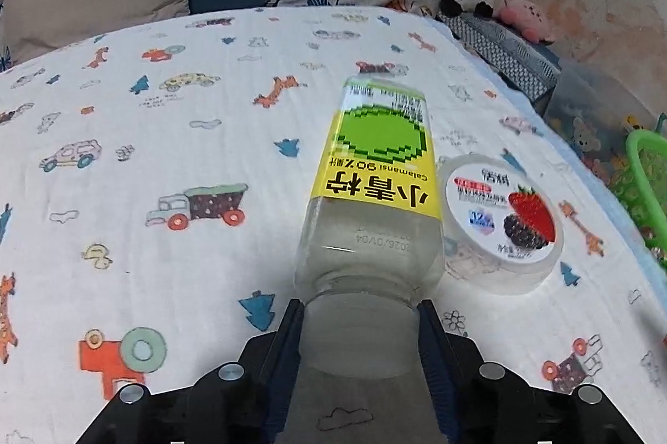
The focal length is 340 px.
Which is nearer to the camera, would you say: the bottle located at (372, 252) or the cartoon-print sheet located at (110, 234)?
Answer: bottle
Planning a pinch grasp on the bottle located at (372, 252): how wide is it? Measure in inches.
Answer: 2.1
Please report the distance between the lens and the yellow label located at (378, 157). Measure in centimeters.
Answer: 14.5
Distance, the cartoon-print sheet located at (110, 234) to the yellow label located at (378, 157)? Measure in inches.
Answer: 5.6
